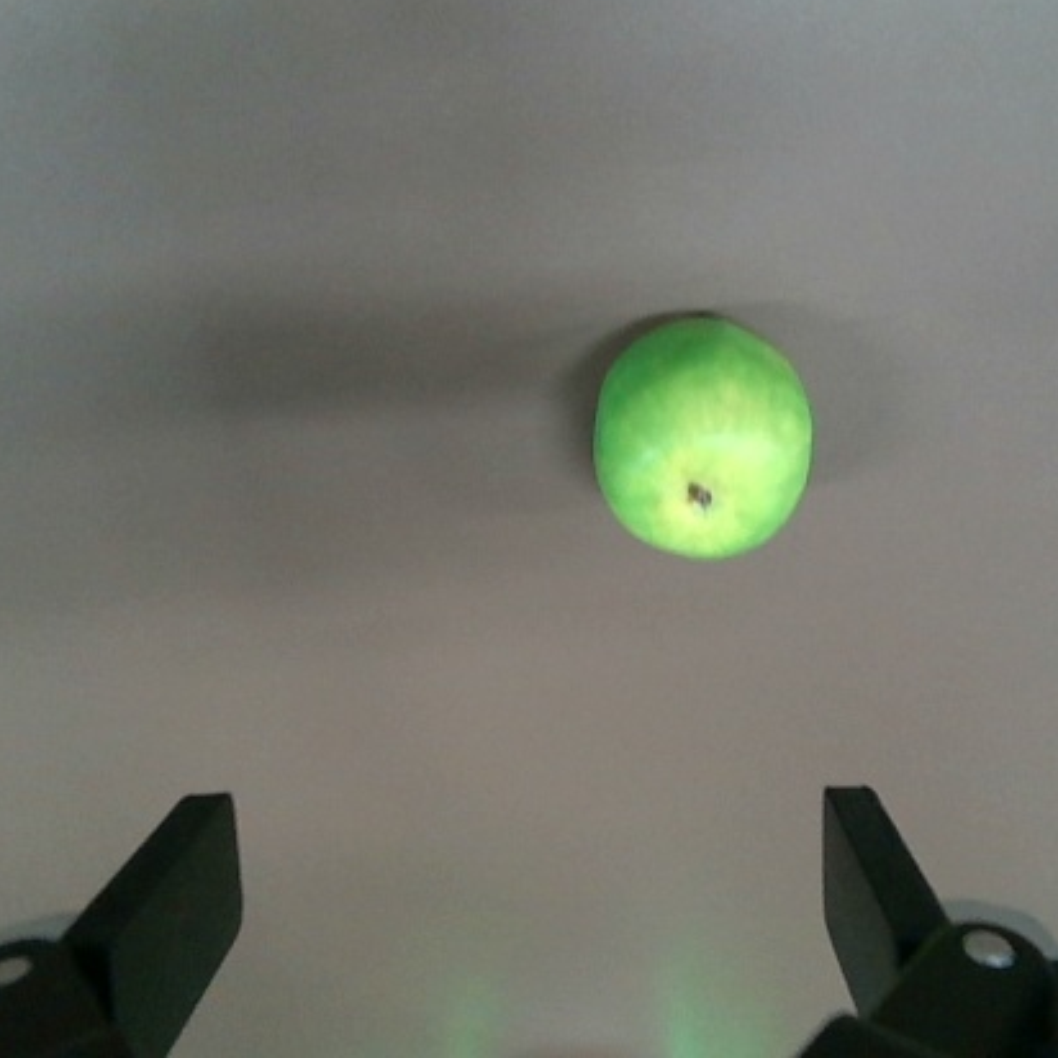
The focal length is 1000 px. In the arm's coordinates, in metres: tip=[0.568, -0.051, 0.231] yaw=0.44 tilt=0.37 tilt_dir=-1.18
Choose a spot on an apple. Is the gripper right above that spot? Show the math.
Apple: at (702, 453)
Going straight down, the gripper lands at: (571, 311)
Gap right in the picture ≈ 0.044 m
Gap up in the picture ≈ -0.026 m
Picture right, in the arm's axes = (cos(yaw), sin(yaw)) = (cos(0.44), sin(0.44)) = (0.905, 0.426)
Picture up, in the arm's axes = (-sin(yaw), cos(yaw)) = (-0.426, 0.905)
Move = gap right × picture right + gap up × picture up = 0.044 × (0.905, 0.426) + (-0.026) × (-0.426, 0.905) = (0.051, -0.005) m
New position = tip + move = (0.568, -0.051) + (0.051, -0.005) = (0.619, -0.056) m
Distance to move = √(0.051² + (-0.005)²) = 0.051 m
Lined up (within 0.02 m)? 0.051 ≥ 0.02, so no
